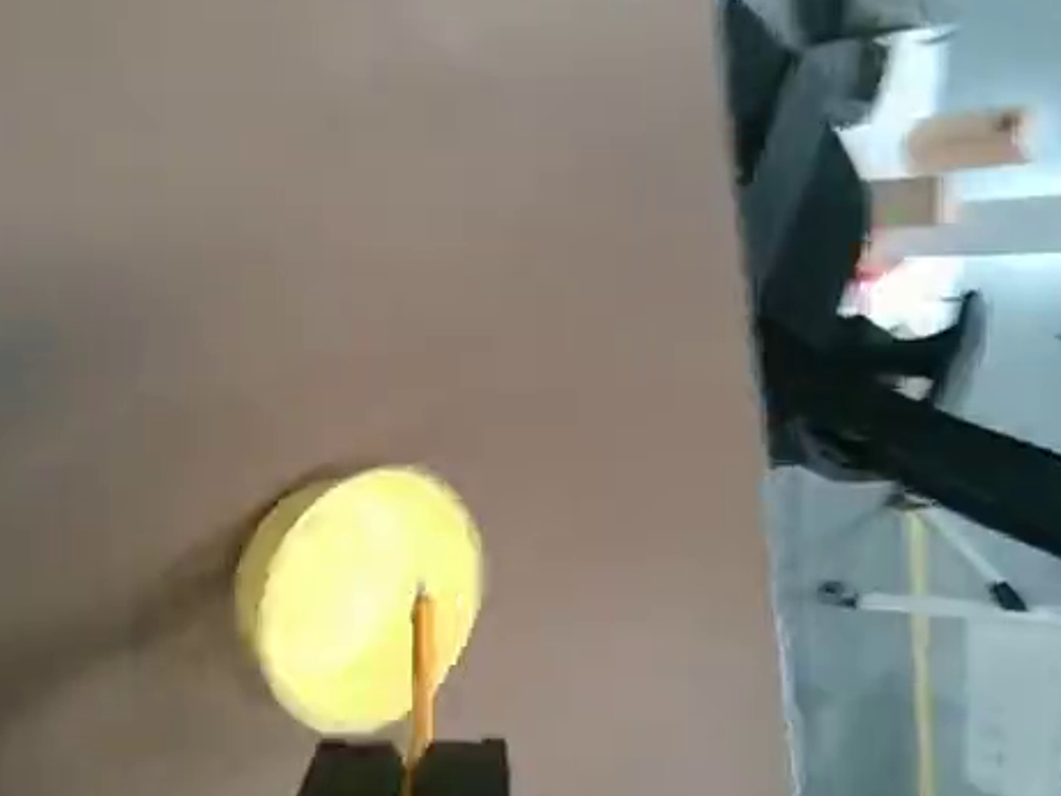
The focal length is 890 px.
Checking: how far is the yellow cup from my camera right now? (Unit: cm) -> ~43.5 centimeters
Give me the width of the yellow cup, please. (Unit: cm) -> ~11.6 centimeters
